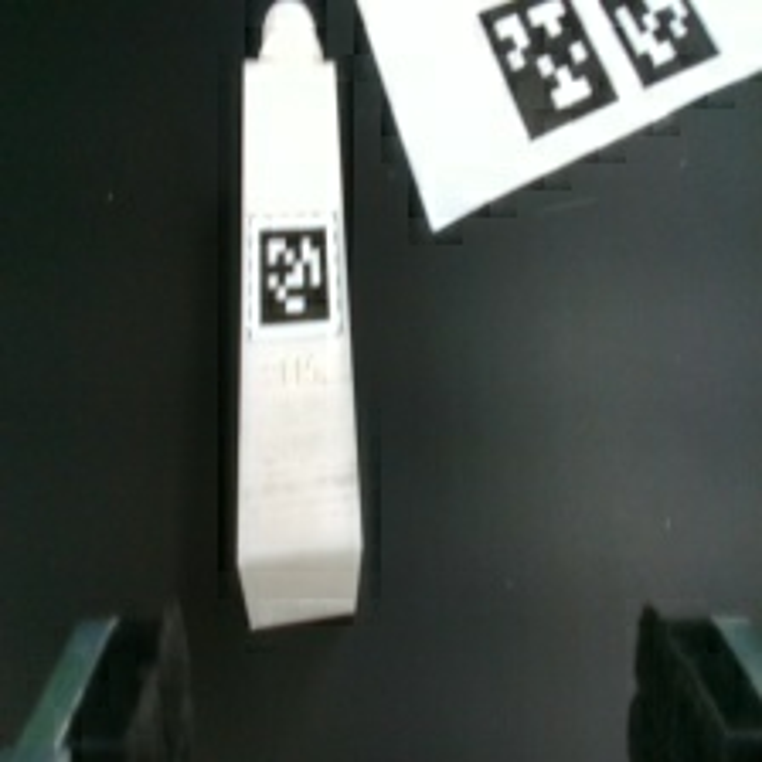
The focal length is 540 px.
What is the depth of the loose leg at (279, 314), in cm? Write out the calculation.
Real size ≈ 3.0 cm
Edges: (243, 314), (348, 314)
Size in the image = 348 − 243 = 105 px
Depth = focal length × real size ÷ size in the image = 540 × 3.0 ÷ 105 = 15.4 cm
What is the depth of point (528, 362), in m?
0.195
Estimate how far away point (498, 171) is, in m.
0.221
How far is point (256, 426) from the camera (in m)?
0.144
